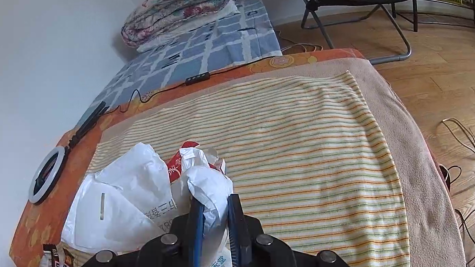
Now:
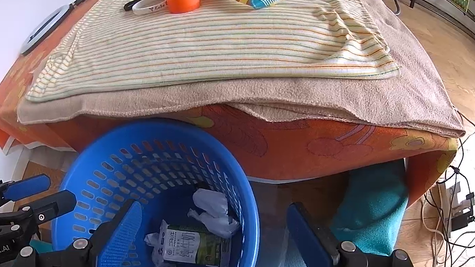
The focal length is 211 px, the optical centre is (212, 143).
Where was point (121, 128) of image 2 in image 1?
out of view
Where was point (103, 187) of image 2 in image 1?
out of view
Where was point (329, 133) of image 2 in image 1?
out of view
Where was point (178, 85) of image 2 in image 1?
out of view
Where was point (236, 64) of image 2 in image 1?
out of view
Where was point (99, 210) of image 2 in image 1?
out of view
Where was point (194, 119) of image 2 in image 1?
out of view
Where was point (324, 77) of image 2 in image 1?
out of view
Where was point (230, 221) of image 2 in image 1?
out of view
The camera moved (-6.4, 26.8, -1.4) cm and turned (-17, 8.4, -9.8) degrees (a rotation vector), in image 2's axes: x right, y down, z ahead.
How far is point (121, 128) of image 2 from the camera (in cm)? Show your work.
Match in image 1: out of view, so can't triangulate
Depth by eye ≈ 23.9 cm
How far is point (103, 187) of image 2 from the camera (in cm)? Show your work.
Match in image 1: out of view, so can't triangulate
Depth by eye ≈ 28.2 cm
